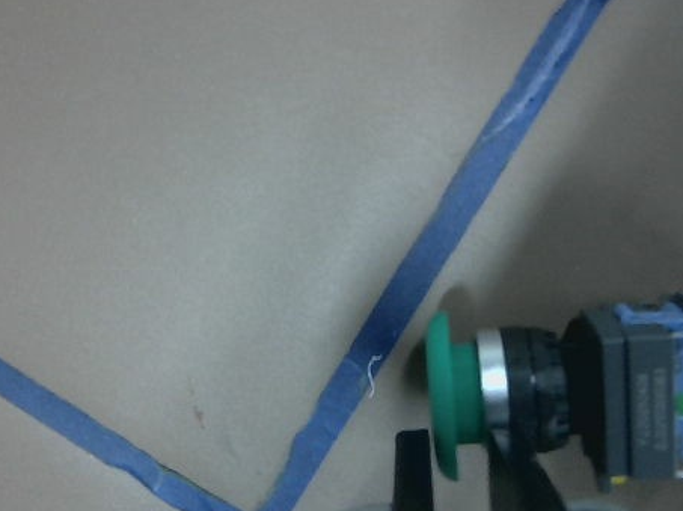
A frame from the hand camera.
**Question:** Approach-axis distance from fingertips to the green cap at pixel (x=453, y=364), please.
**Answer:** 2.1 cm

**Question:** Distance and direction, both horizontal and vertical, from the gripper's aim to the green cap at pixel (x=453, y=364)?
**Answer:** 0.1 cm left, 1.9 cm up

